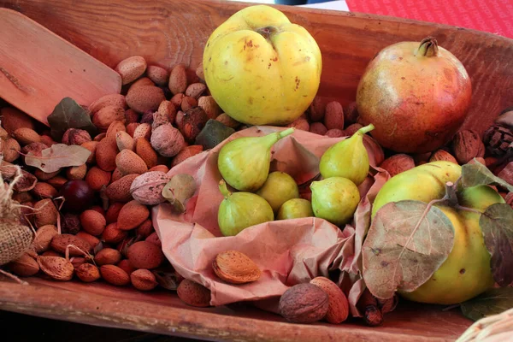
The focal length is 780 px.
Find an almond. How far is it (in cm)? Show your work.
Position in the image: (235, 268)
Endpoints: (214, 261), (260, 274)
Apparent size = √((260 - 214)² + (274 - 261)²) = 48 px
Physical size ≈ 3.4 cm
Depth = focal length × physical size / apparent size = 780 × 3.4 / 48 = 55.2 cm
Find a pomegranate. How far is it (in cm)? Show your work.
Position in the image: (414, 96)
Endpoints: (375, 138), (452, 55)
Apparent size = √((452 - 375)² + (138 - 55)²) = 113 px
Physical size ≈ 9.3 cm
Depth = focal length × physical size / apparent size = 780 × 9.3 / 113 = 64.2 cm
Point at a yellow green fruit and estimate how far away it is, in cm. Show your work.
Position in the image: (466, 231)
Endpoints: (427, 164), (469, 297)
Apparent size = √((469 - 427)² + (297 - 164)²) = 139 px
Physical size ≈ 9.6 cm
Depth = focal length × physical size / apparent size = 780 × 9.6 / 139 = 53.9 cm
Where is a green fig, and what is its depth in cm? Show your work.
Position in the image: (248, 160)
Endpoints: (226, 180), (293, 127)
Apparent size = √((293 - 226)² + (180 - 127)²) = 85 px
Physical size ≈ 6.5 cm
Depth = focal length × physical size / apparent size = 780 × 6.5 / 85 = 59.6 cm
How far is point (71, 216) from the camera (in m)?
0.61
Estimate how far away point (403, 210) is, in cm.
52.4
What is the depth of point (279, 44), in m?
0.62
